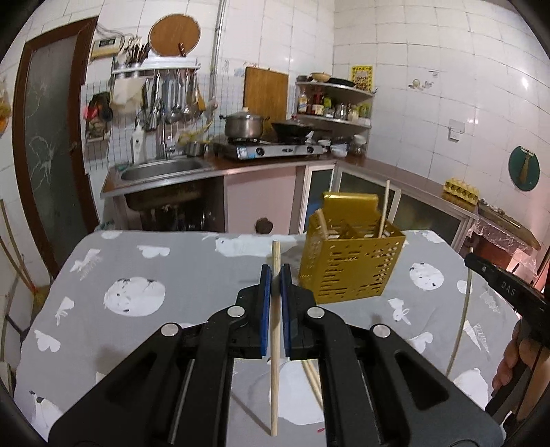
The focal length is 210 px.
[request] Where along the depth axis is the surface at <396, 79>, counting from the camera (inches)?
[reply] approx. 53.8 inches
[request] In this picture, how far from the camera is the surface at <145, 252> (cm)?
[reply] approx. 38.5 centimeters
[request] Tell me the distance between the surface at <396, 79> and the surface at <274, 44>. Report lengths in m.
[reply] approx. 1.127 meters
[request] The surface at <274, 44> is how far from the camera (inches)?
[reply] approx. 53.5 inches
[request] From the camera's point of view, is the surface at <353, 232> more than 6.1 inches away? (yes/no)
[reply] yes
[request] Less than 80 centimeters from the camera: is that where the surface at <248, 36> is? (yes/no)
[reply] no
